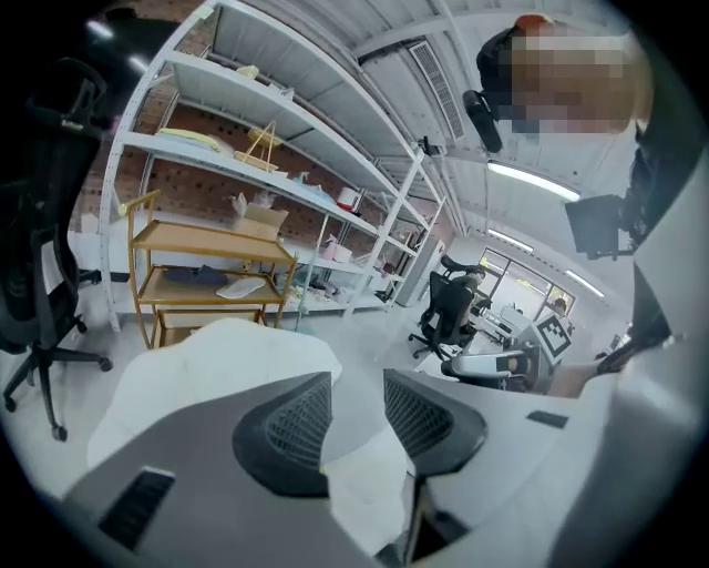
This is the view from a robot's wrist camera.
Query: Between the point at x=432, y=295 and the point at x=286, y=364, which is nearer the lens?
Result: point at x=286, y=364
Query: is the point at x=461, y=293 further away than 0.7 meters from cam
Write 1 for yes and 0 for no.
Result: 1
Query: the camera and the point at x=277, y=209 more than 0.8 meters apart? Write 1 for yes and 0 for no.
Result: 1
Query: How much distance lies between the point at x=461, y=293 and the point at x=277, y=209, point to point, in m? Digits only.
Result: 1.81
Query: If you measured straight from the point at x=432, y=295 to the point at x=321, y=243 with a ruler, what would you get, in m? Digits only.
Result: 1.36
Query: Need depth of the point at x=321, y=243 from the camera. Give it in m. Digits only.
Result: 1.89
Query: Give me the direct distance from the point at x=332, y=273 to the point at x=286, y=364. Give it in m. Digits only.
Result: 1.86
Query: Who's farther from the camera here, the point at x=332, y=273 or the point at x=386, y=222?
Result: point at x=332, y=273
